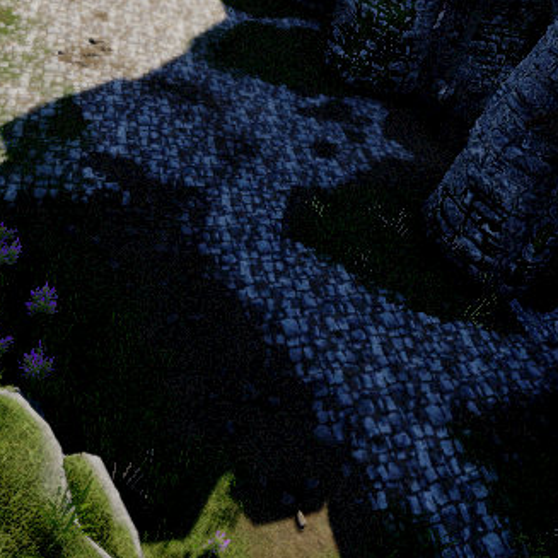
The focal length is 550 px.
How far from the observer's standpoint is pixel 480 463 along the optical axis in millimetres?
12062

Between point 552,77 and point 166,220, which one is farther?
point 166,220

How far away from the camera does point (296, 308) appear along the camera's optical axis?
13866 mm

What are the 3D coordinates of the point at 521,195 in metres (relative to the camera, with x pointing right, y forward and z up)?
(6.67, 14.36, 2.32)

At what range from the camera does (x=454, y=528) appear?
11.0m

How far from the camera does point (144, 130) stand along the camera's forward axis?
56.3ft

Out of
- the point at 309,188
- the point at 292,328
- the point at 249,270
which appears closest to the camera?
the point at 292,328

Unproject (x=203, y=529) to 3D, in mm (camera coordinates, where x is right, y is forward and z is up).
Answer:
(-1262, 10134, -4336)

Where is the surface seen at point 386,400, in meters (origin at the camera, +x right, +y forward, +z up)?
(2.50, 12.61, -2.71)

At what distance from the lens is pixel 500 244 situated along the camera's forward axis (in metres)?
15.3

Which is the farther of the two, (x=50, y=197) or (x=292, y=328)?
(x=50, y=197)

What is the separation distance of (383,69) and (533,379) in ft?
48.3

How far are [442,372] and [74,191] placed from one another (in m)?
10.7

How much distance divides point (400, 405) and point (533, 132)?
774cm

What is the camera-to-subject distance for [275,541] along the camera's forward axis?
10.3 meters

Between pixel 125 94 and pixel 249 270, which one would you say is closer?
pixel 249 270

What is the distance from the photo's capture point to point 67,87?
1772 cm

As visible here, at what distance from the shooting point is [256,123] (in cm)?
1937

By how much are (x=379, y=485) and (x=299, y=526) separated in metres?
1.90

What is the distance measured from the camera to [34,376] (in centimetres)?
1076

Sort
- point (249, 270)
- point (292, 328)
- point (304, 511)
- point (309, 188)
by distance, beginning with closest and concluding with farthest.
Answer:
point (304, 511) < point (292, 328) < point (249, 270) < point (309, 188)

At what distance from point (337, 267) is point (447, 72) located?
12548 mm

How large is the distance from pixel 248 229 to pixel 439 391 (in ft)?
21.9
